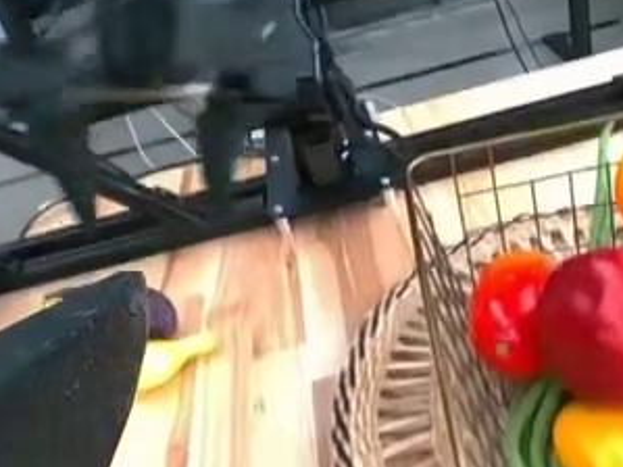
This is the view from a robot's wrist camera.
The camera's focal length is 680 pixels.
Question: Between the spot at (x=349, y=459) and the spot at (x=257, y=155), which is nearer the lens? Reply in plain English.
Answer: Closer: the spot at (x=349, y=459)

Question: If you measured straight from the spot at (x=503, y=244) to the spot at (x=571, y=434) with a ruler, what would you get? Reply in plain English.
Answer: Straight line: 220 millimeters.

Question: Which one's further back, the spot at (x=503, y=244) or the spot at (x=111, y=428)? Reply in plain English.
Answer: The farther one is the spot at (x=503, y=244).

